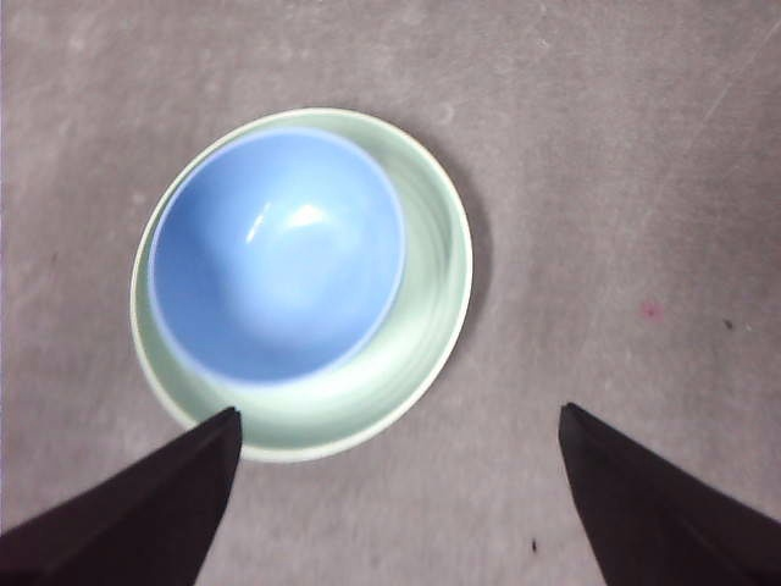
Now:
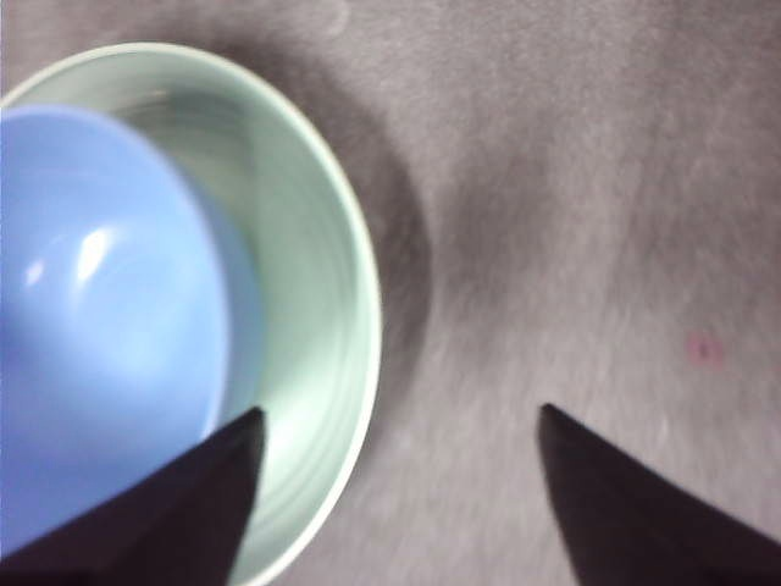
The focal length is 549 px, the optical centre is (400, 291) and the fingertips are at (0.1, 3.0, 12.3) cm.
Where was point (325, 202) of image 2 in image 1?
[431, 209]
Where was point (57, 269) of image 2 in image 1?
[264, 226]
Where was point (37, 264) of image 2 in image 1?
[259, 218]
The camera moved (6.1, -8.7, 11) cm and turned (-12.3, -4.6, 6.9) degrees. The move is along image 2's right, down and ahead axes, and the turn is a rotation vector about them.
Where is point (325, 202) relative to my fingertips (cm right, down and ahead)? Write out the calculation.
Match in image 1: (431, 209)
Lens distortion: small
With the camera's turn undone = (431, 209) rotated by (12.3, 4.6, -6.9) degrees = (461, 75)
Shift in x = 461 - 325 = 136 px
Pixels from centre = 461 - 400 = 61 px
Depth = (focal length × move right - pixels from centre × move ahead) / shift = (549 × 6.1 - 61 × 11) / 136 = (3348.9 - 671) / 136 = 2677.9 / 136 = 19.7 cm
Right of the camera = (x - centre x) × depth / focal length = (325 - 400) × 19.7 / 549 = -2.7 cm
Down from the camera = (y - centre y) × depth / focal length = (202 - 291) × 19.7 / 549 = -3.2 cm
Offset = (right, down, depth) - fingertips = (-2.7, -3.2, 19.7) - (0.1, 3.0, 12.3) = (-2.8, -6.2, 7.4) cm
Between the fingers? no
